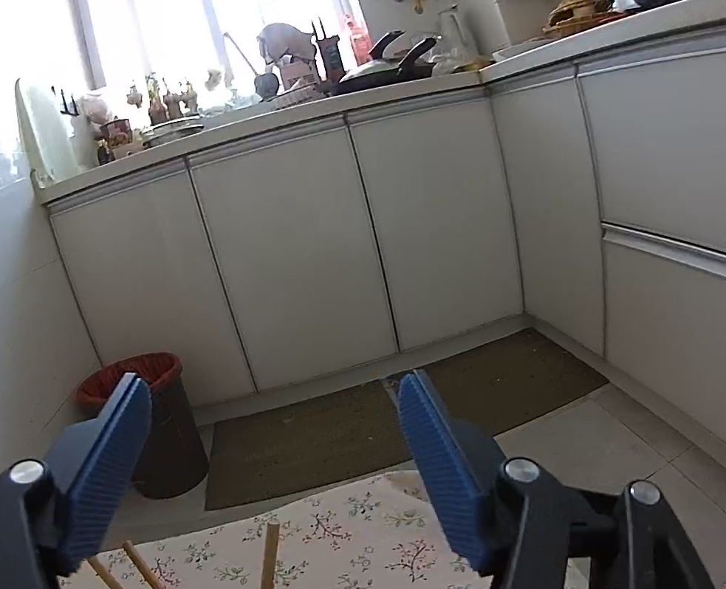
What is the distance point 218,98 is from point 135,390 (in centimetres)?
165.2

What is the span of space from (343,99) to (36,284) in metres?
0.850

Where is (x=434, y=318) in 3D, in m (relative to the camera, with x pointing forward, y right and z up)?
(1.251, 0.199, -0.067)

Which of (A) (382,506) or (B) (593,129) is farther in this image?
(B) (593,129)

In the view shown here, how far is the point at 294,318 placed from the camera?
1.161 metres

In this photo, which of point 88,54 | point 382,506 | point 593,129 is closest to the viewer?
point 382,506

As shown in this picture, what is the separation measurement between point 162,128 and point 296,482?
3.957 feet

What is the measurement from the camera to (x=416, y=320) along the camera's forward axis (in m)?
1.241

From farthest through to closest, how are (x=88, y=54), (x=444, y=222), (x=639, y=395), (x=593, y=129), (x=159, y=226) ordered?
(x=88, y=54), (x=444, y=222), (x=159, y=226), (x=639, y=395), (x=593, y=129)

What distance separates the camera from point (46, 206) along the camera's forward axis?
931mm

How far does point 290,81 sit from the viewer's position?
57.62 inches

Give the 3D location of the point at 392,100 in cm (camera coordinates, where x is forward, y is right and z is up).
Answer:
(105.5, 8.6, 47.5)

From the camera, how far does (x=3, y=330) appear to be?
2.208 ft

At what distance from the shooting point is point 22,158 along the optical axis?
84.4 cm

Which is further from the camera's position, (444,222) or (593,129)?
(444,222)

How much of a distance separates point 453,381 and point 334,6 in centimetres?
142.5

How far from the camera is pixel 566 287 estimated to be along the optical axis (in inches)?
41.19

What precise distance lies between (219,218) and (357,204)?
338mm

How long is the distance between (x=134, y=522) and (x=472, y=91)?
1.348 metres

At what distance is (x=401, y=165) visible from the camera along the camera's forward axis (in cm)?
110.6

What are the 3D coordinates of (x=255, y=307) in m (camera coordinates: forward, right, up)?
(1.128, -0.271, -0.034)

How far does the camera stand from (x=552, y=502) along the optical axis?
75mm

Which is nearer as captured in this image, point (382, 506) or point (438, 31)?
point (382, 506)
